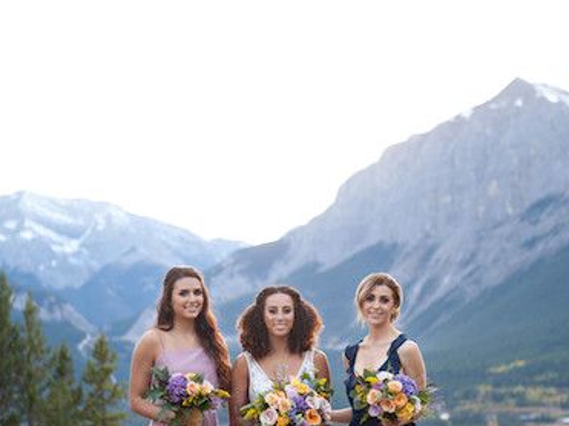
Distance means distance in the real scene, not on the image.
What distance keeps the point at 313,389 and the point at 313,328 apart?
2.65 ft

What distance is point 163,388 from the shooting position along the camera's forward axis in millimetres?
7882

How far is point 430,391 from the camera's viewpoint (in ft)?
25.7

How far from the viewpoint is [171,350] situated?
8.45 metres

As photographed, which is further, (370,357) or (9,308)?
(9,308)

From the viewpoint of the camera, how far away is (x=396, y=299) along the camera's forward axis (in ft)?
28.5

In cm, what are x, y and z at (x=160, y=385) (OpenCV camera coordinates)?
(-98, 137, 790)

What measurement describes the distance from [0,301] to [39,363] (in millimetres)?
3177

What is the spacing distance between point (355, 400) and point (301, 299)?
3.24ft

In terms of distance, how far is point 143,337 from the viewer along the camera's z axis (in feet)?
27.4

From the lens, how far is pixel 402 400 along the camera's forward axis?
25.1ft

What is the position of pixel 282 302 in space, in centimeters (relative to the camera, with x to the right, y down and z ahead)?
(-1, 74, 825)

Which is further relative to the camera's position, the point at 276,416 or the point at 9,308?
the point at 9,308

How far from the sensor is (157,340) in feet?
27.6

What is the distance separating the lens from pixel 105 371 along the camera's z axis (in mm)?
45903

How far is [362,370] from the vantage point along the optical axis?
8.18 meters

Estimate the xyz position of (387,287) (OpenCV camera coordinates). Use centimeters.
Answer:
(88, 64, 858)

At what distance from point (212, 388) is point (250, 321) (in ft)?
2.83

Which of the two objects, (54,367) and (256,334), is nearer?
(256,334)

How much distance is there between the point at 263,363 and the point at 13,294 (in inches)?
1321

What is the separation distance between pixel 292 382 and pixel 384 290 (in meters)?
1.37
